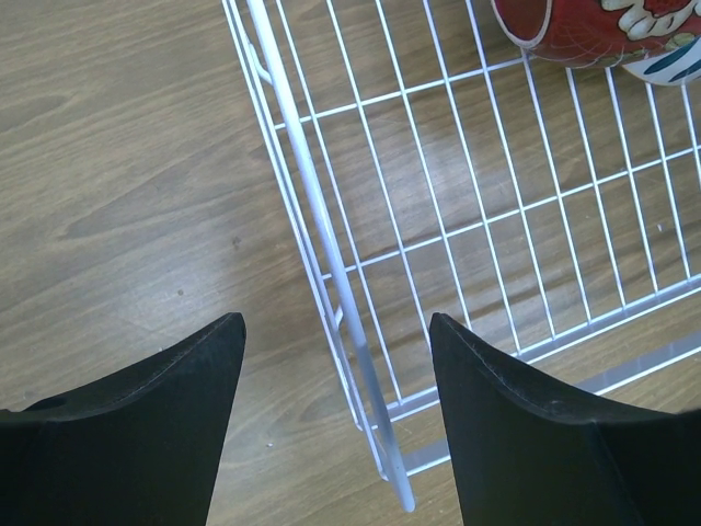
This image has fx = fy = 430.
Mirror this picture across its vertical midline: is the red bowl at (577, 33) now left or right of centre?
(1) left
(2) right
(1)
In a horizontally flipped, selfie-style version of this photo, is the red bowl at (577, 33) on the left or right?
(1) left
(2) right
(1)
